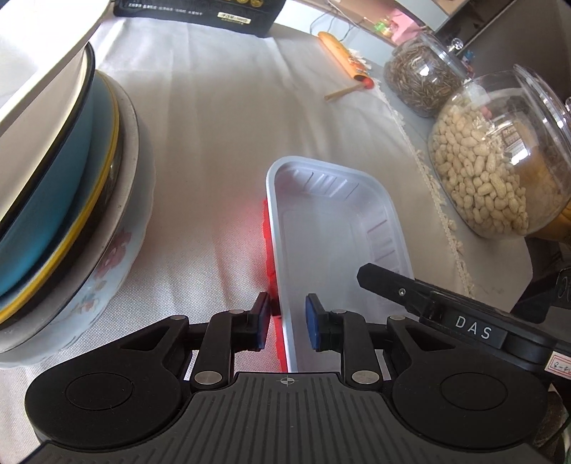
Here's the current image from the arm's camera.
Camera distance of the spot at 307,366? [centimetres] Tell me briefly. 15.9 centimetres or so.
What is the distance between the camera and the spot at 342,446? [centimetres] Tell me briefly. That's 3.9 centimetres.
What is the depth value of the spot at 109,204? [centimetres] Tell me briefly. Looks like 9.1 centimetres.
